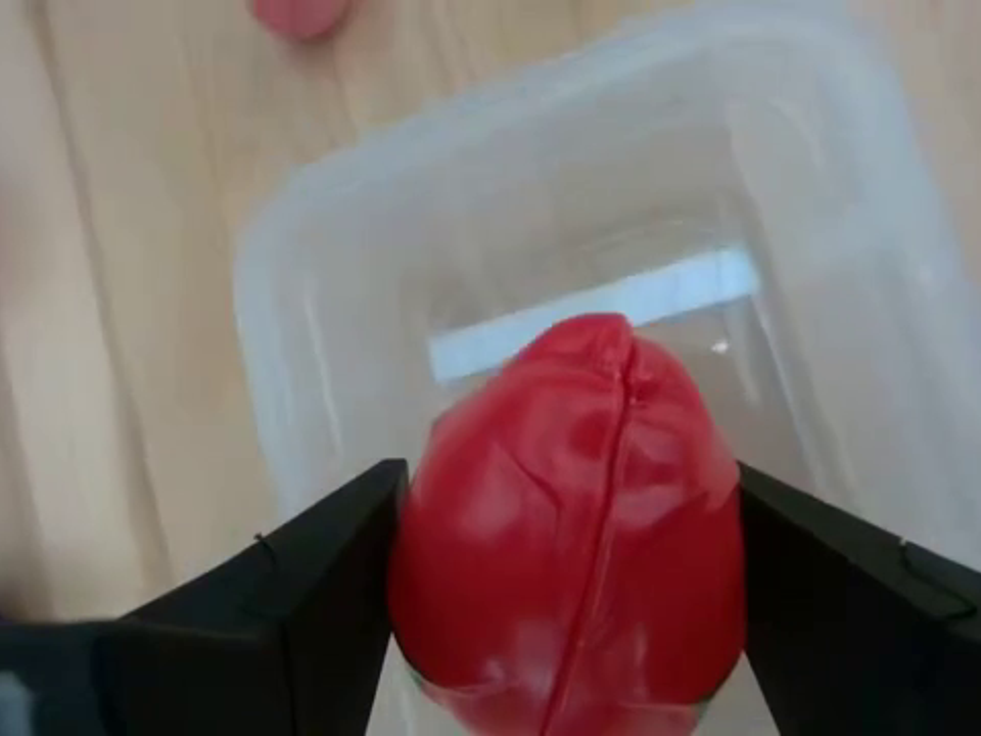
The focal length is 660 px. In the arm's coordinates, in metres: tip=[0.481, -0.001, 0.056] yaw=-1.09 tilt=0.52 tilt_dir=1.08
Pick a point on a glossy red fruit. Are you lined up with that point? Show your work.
Glossy red fruit: pixel (565, 585)
Where the gripper would land: (553, 483)
Gap right in the image ≈ 0.010 m
Gap up in the image ≈ -0.006 m
Image right, in the arm's axes = (cos(yaw), sin(yaw)) = (cos(-1.09), sin(-1.09)) = (0.462, -0.887)
Image up, in the arm's axes = (-sin(yaw), cos(yaw)) = (0.887, 0.462)
Move = gap right · image right + gap up · image up = 0.010 · (0.462, -0.887) + (-0.006) · (0.887, 0.462) = (-0.001, -0.012) m
Target = tip + move = (0.481, -0.001) + (-0.001, -0.012) = (0.480, -0.013) m
Length of the move = √((-0.001)² + (-0.012)²) = 0.012 m
Lined up (within 0.02 m)? 0.012 < 0.02, so yes
